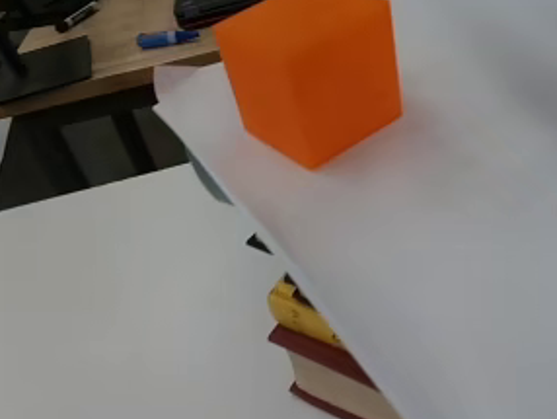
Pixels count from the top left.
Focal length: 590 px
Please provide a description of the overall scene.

The photograph shows a bright orange cube resting on a white sheet-like surface, which partly covers a yellow item and a thick book beneath it. These stand on a plain white surface. In the background there is a wooden desktop with a few items on it, including a blue marker.

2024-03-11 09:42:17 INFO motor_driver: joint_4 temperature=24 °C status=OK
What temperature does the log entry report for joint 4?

The log entry reports a temperature of 24 °C for joint 4.

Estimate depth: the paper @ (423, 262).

15.1 centimeters

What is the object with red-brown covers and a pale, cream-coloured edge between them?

It appears to be a thick book lying flat.

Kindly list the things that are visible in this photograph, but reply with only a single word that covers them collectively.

Objects

